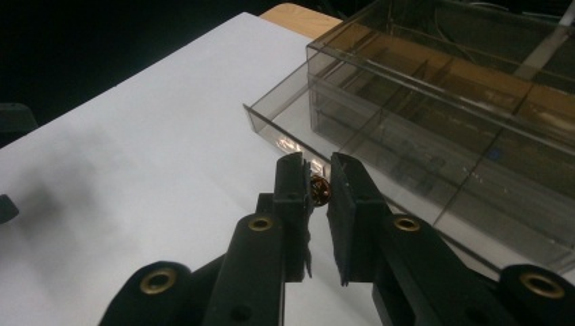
Q1. Tell me the distance from the viewpoint to the organizer at pixel [440, 114]. In inches, please. Just the number.
A1. 8.0

Q2. The point at [187, 251] is further than the point at [494, 178] by how much, in inches? Just the number.
A2. 2.8

Q3. What's the z-distance of the point at [117, 25] from the camera, in inches? Just the number.
A3. 22.0

Q4. How do the point at [60, 154] and the point at [126, 209] compare, which is closer to the camera?
A4. point at [126, 209]

Q5. Determine whether the point at [332, 41] is positioned farther from the camera than the point at [118, 196]. Answer yes or no.
A5. No

Q6. How far do you reckon the point at [126, 209] is from the organizer at pixel [440, 114], in inches? Just the number.
A6. 11.6

